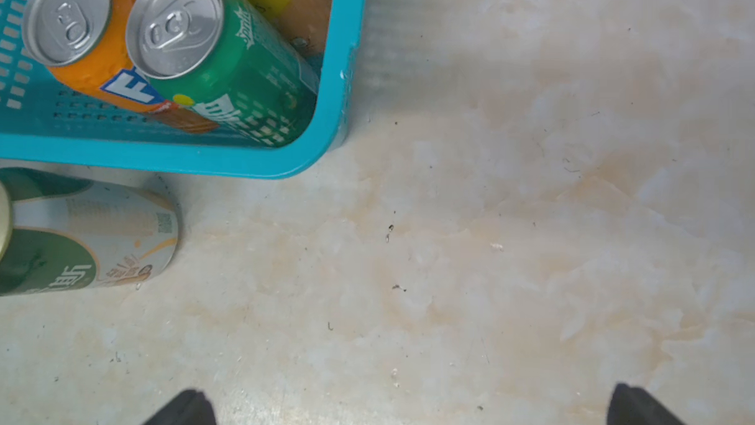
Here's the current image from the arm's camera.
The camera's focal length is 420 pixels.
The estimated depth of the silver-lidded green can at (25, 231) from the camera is 8.3 inches.
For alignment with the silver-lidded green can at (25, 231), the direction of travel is left.
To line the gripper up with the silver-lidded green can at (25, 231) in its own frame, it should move 7.8 inches left and 1.5 inches down.
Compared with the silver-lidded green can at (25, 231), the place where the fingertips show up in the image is lower.
